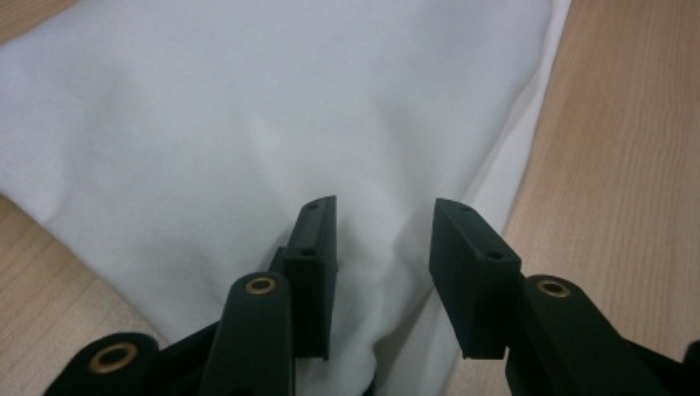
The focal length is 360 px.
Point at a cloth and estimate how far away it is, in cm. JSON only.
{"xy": [248, 99], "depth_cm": 12.5}
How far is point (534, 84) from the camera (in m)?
0.164
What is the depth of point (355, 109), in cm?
13.1
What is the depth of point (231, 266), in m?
0.093
